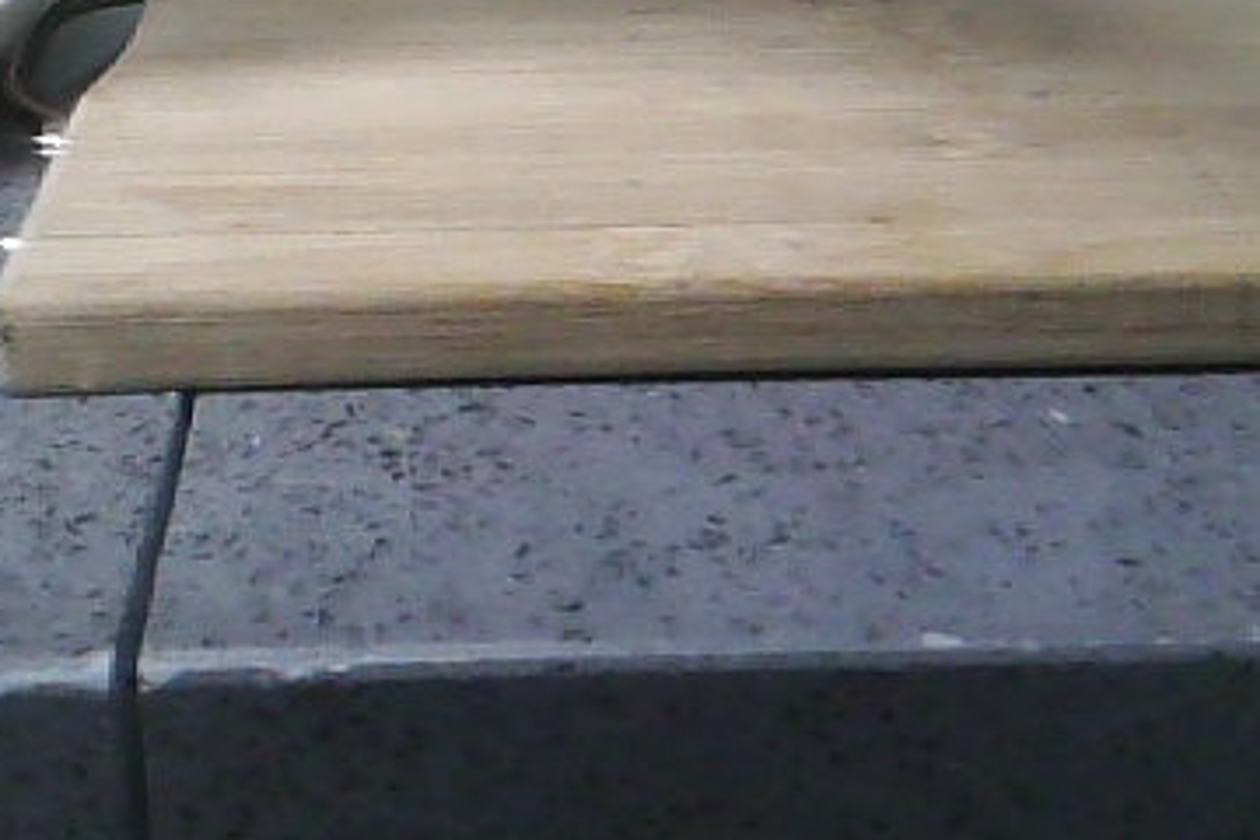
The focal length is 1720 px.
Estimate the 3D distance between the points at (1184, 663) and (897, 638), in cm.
3.5
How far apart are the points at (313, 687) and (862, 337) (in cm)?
10.0
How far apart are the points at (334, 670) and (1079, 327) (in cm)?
12.5
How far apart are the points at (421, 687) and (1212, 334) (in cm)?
13.5
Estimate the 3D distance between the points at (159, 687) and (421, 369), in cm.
6.8
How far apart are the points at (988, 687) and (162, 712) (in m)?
0.100
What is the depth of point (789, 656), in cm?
20.8
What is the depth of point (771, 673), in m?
0.208
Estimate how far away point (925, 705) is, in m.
0.211
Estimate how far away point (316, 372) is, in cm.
25.7
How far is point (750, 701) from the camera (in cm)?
20.9
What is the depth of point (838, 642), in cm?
20.8
